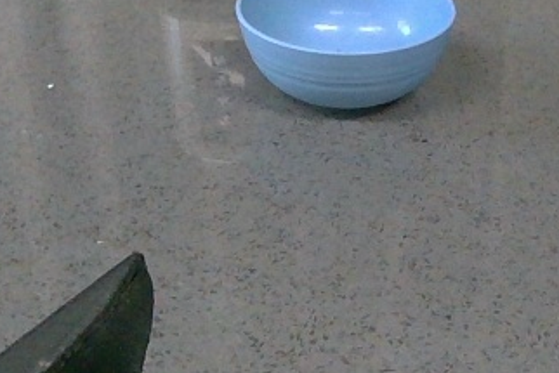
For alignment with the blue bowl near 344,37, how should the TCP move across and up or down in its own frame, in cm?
left by 2.6cm, then down by 11.3cm
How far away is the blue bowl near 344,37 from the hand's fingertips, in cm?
39.3cm
